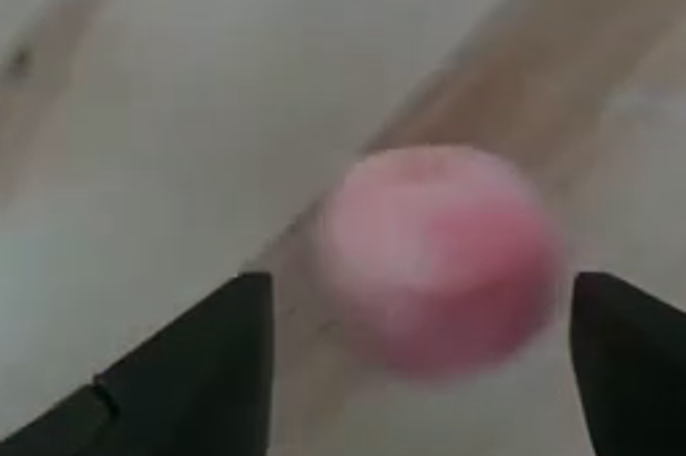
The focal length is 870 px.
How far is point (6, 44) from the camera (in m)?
0.124
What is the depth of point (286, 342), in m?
0.138
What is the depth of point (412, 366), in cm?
13.3
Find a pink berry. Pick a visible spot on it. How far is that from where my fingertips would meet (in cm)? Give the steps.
Where the fingertips would meet: pixel (431, 318), depth ≈ 11.0 cm
Pink berry: pixel (431, 252), depth ≈ 12.2 cm
Forward = object depth − fingertip depth = 12.2 − 11.0 = 1.2 cm
Right of the fingertips ≈ 0.1 cm
Down from the fingertips ≈ -0.7 cm
Straight-line distance = √(forward² + right² + down²) = √(1.2² + 0.1² + (-0.7)²) = 1.4 cm
